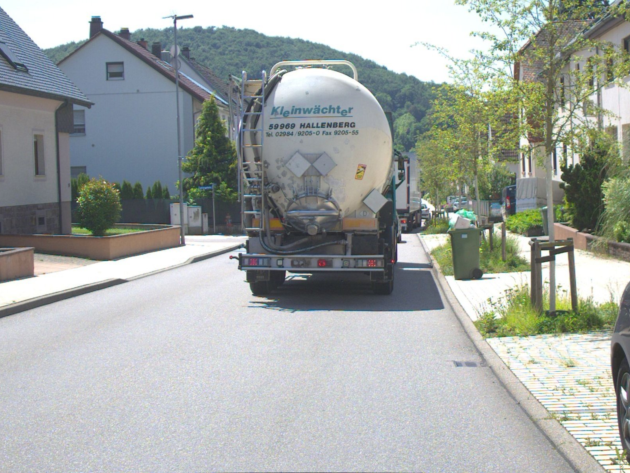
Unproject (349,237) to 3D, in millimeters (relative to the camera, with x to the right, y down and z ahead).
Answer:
(546, 13, 21574)

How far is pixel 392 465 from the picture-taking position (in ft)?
26.8

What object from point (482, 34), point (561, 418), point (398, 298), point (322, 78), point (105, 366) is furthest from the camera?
point (398, 298)

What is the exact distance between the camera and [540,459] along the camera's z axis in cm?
831

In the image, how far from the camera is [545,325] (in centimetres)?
1597

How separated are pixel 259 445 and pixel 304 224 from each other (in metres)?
12.8

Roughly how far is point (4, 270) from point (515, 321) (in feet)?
40.9

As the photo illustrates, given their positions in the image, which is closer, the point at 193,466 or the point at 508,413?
the point at 193,466

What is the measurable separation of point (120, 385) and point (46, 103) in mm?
31580

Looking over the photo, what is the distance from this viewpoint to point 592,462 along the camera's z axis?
26.4 ft

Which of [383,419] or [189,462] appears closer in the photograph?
[189,462]

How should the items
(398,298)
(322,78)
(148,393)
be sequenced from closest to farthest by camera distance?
1. (148,393)
2. (322,78)
3. (398,298)

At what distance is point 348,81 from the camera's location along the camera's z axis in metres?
21.1

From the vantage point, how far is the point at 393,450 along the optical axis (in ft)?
28.2

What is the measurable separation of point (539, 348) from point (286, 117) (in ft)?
25.2

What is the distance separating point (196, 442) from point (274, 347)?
20.5 ft

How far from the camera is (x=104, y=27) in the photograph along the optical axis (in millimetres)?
71242

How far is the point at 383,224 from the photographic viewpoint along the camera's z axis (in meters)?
21.4

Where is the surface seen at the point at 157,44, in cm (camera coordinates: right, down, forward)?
(-927, -1123, 7929)

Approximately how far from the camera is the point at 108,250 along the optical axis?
3648 cm

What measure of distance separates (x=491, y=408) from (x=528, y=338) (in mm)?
5255

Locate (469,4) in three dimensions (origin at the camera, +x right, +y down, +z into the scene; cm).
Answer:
(195, -290, 1703)

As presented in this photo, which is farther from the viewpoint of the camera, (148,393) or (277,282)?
(277,282)
